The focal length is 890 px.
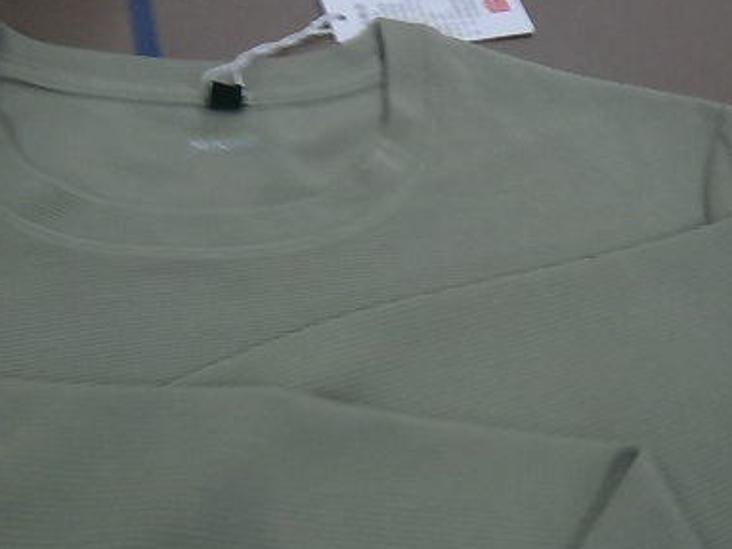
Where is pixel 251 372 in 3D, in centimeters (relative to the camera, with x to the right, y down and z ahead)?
(-4.0, 3.5, 32.2)

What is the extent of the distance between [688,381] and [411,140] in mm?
156

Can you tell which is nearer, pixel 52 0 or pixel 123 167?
pixel 123 167

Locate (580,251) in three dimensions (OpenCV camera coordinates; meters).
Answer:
(0.092, -0.010, 0.376)

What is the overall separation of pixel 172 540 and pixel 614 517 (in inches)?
6.01

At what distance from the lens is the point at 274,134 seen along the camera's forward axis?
380mm

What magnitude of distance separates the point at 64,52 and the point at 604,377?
25.8cm

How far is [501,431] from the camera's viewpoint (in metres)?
0.324

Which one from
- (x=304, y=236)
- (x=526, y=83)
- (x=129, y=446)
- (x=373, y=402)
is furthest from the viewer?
(x=526, y=83)

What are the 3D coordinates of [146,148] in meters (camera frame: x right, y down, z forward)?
(-0.087, -0.050, 0.367)

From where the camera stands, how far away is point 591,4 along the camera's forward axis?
1.500 ft

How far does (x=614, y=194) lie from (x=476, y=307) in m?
0.095

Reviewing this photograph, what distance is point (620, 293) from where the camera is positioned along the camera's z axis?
365 mm

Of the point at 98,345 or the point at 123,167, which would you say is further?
the point at 123,167

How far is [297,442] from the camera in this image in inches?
12.16

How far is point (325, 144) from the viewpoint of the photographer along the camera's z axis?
0.382 metres

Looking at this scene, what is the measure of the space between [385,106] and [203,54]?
0.081 m

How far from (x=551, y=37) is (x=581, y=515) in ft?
0.795

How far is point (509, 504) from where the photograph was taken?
31.0 cm

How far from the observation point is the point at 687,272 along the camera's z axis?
0.375 meters

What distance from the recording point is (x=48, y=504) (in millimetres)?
291

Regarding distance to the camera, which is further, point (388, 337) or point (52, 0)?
point (52, 0)

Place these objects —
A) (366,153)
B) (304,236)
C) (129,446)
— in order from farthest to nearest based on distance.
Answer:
1. (366,153)
2. (304,236)
3. (129,446)
